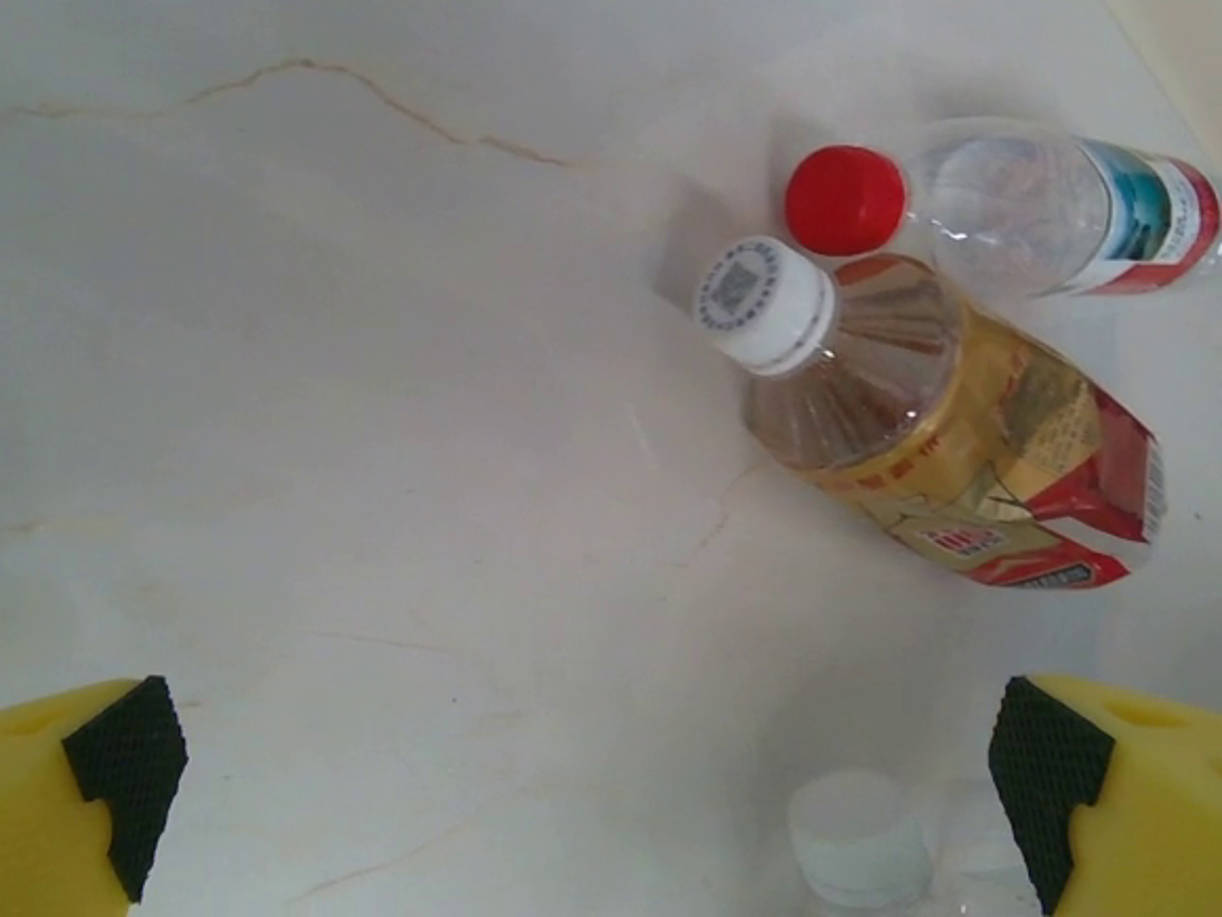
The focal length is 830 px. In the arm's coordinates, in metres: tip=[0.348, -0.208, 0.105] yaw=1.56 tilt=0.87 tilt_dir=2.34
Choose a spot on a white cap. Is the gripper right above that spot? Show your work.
White cap: pixel (764, 306)
Going straight down, the gripper lands at: (293, 634)
Gap right in the picture ≈ 0.090 m
Gap up in the picture ≈ 0.070 m
Picture right, in the arm's axes = (cos(yaw), sin(yaw)) = (cos(1.56), sin(1.56)) = (0.011, 1.000)
Picture up, in the arm's axes = (-sin(yaw), cos(yaw)) = (-1.000, 0.011)
Move = gap right × picture right + gap up × picture up = 0.090 × (0.011, 1.000) + 0.070 × (-1.000, 0.011) = (-0.069, 0.091) m
Target = tip + move = (0.348, -0.208) + (-0.069, 0.091) = (0.279, -0.117) m
Distance to move = √((-0.069)² + 0.091²) = 0.114 m
Lined up (within 0.02 m)? 0.114 ≥ 0.02, so no
